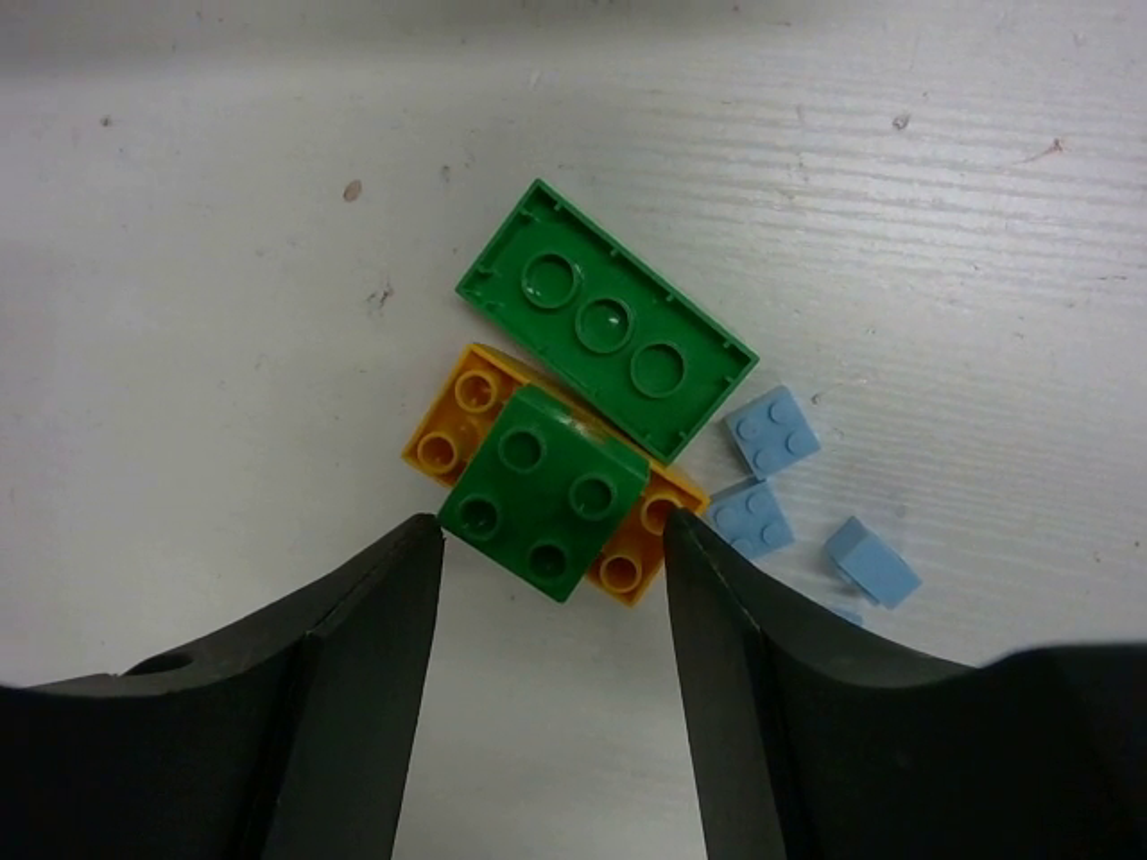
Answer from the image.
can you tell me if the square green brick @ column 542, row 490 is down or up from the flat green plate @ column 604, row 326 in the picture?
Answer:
down
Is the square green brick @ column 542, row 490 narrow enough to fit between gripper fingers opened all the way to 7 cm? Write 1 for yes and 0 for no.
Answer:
1
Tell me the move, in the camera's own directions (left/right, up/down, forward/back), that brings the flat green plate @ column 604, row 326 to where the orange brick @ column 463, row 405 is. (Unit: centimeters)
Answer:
3.1 to the left; 1.8 down; 0.5 back
